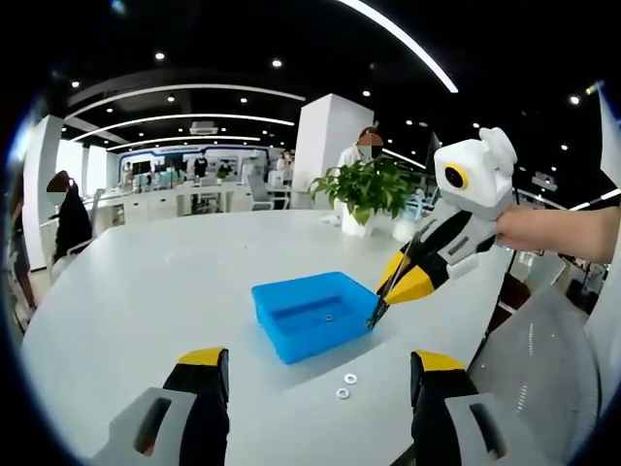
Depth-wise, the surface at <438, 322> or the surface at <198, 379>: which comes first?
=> the surface at <198, 379>
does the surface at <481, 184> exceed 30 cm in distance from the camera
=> no
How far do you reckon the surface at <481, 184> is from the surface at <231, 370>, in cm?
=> 32.5 cm
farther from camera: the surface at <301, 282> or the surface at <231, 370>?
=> the surface at <301, 282>
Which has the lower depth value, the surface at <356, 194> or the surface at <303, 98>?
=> the surface at <356, 194>
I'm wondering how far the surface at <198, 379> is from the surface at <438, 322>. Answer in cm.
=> 38.8 cm
